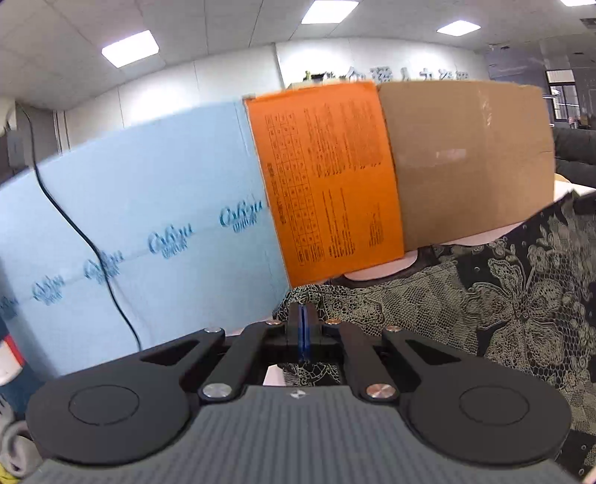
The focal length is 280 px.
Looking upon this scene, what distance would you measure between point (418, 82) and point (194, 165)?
34.8 centimetres

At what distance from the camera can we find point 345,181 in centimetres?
37.8

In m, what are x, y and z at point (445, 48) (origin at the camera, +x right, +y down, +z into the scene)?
(2.797, -3.733, 3.764)

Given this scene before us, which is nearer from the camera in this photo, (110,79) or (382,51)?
(110,79)

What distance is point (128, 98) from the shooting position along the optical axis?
3.006m

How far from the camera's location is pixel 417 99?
1.170 ft

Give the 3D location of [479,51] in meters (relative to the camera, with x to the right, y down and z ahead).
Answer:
(3.771, -4.002, 3.803)

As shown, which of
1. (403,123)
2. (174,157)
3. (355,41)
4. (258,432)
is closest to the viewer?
(258,432)

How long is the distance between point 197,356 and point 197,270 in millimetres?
239

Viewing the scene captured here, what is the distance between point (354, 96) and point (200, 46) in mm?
3642

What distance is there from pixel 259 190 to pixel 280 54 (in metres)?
4.081

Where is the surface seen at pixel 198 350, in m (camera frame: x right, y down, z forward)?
(-0.031, 0.033, 0.079)

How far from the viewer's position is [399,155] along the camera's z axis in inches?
15.03

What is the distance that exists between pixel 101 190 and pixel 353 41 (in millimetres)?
4691

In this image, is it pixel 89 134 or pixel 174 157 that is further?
pixel 89 134

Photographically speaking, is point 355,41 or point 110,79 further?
point 355,41

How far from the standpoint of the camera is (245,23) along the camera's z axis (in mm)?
2482

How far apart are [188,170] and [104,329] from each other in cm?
21.2

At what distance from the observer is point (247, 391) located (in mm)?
61

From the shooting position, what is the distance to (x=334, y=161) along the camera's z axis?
369 mm

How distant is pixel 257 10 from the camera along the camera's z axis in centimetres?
223.3

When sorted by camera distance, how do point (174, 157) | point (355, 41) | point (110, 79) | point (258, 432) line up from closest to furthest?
point (258, 432) → point (174, 157) → point (110, 79) → point (355, 41)

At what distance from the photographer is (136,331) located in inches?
10.86
